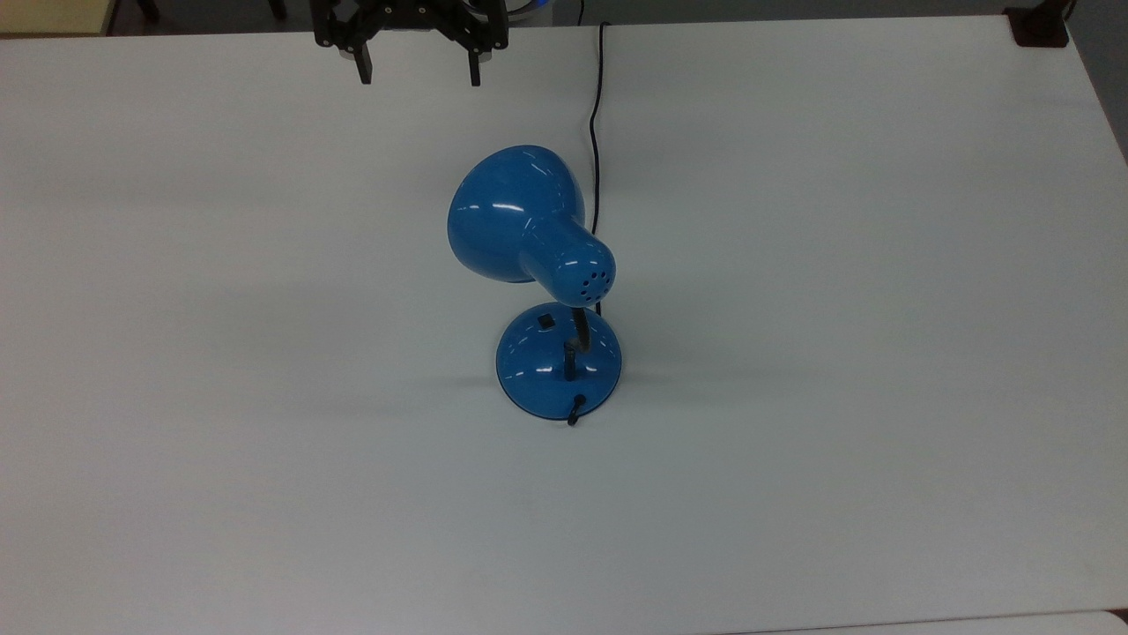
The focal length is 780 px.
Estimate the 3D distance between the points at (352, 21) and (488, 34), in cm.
11.2
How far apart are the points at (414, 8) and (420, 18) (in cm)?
1.0
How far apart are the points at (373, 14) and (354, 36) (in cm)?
3.4
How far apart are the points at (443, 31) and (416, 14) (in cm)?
2.6
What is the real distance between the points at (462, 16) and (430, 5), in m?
0.036
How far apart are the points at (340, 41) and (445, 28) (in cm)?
9.1
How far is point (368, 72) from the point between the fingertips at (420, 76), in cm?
4.4
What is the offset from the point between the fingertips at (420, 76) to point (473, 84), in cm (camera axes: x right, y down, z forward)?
4.6, 0.9, -0.7
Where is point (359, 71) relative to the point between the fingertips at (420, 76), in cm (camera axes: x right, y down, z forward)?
-4.7, 0.2, -2.0
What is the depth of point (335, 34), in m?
0.624
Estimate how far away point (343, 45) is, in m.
0.627
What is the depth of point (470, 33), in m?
0.622
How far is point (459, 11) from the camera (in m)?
0.619
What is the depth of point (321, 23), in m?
0.606
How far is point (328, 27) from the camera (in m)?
0.611
